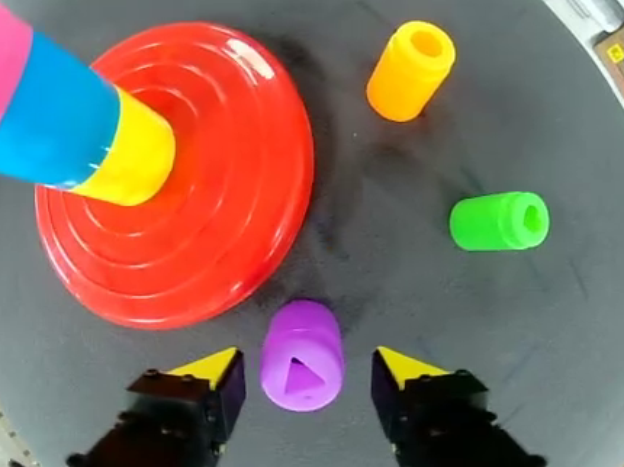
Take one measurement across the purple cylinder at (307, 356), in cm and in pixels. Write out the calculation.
Actual size ≈ 2.9 cm
Opposite edges: (261, 356), (343, 356)
Size in pixels = 343 - 261 = 82 px
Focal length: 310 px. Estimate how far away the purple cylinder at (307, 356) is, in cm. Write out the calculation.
Depth = focal length * actual size / size in pixels = 310 * 2.9 / 82 = 11.0 cm
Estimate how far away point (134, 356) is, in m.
0.149
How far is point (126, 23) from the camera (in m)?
0.145
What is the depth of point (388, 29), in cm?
14.8
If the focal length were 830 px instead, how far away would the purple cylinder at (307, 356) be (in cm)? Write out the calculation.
Depth = focal length * actual size / size in pixels = 830 * 2.9 / 82 = 29.4 cm
